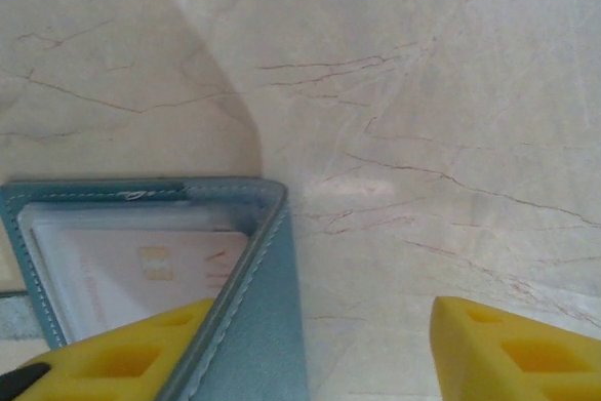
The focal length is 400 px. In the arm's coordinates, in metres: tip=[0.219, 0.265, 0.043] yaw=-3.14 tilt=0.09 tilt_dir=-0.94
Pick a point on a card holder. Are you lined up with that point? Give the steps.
Card holder: at (242, 362)
Going straight down, the gripper lands at: (334, 240)
Error right in the image ≈ -0.018 m
Error up in the image ≈ -0.003 m
Image right, in the arm's axes = (cos(yaw), sin(yaw)) = (cos(-3.14), sin(-3.14)) = (-1.000, -0.002)
Image up, in the arm's axes = (-sin(yaw), cos(yaw)) = (0.002, -1.000)
Move = error right × image right + error up × image up = -0.018 × (-1.000, -0.002) + (-0.003) × (0.002, -1.000) = (0.018, 0.003) m
Goal = tip + move = (0.219, 0.265) + (0.018, 0.003) = (0.237, 0.268) m
Distance to move = √(0.018² + 0.003²) = 0.018 m
Lined up (within 0.02 m)? 0.018 < 0.02, so yes
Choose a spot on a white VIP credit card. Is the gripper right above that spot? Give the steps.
White VIP credit card: at (115, 278)
Going straight down, the gripper lands at: (334, 240)
Error right in the image ≈ -0.072 m
Error up in the image ≈ -0.014 m
Image right, in the arm's axes = (cos(yaw), sin(yaw)) = (cos(-3.14), sin(-3.14)) = (-1.000, -0.002)
Image up, in the arm's axes = (-sin(yaw), cos(yaw)) = (0.002, -1.000)
Move = error right × image right + error up × image up = -0.072 × (-1.000, -0.002) + (-0.014) × (0.002, -1.000) = (0.072, 0.014) m
Goal = tip + move = (0.219, 0.265) + (0.072, 0.014) = (0.291, 0.279) m
Distance to move = √(0.072² + 0.014²) = 0.073 m
Lined up (within 0.02 m)? 0.073 ≥ 0.02, so no
